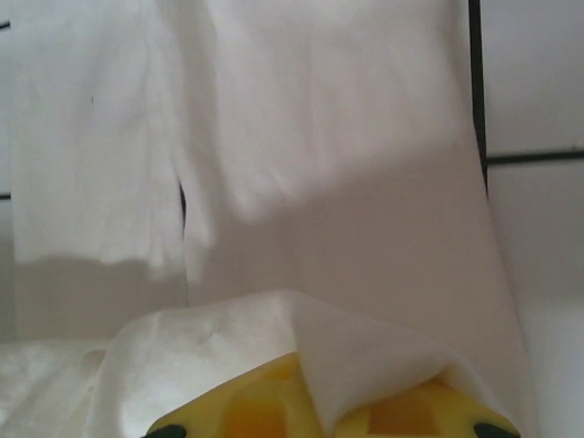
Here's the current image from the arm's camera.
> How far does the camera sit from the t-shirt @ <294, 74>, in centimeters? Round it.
18 cm.
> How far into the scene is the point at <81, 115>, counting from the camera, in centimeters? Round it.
23 cm.
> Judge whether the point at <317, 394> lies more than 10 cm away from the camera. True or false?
False.
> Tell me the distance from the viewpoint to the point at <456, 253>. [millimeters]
150 mm.
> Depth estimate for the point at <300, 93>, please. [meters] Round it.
0.18 m.
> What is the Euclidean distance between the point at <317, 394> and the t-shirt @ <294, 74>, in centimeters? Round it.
14 cm.
